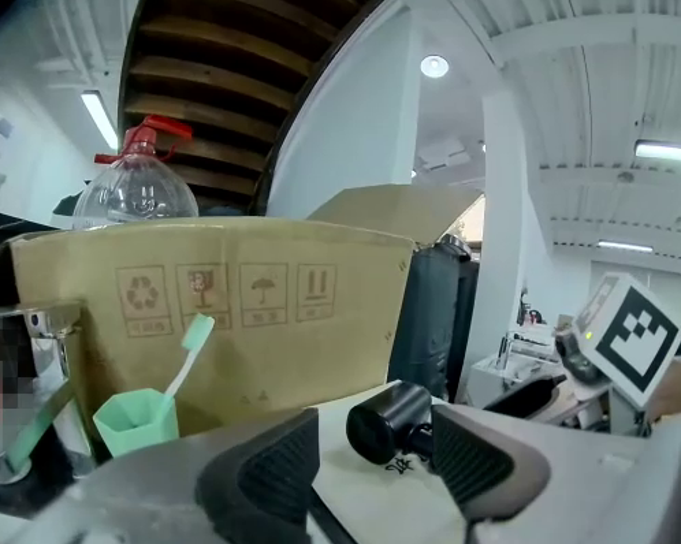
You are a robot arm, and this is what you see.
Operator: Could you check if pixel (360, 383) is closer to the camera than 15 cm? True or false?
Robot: false
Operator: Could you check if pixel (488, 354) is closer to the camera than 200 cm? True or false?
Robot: true
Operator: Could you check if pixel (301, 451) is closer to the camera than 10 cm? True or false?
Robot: true
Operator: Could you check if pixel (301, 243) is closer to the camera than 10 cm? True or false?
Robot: false
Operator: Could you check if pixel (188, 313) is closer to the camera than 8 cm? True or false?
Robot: false
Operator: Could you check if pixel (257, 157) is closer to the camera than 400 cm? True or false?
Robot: true
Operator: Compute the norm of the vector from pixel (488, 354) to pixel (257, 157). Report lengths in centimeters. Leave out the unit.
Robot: 224.1
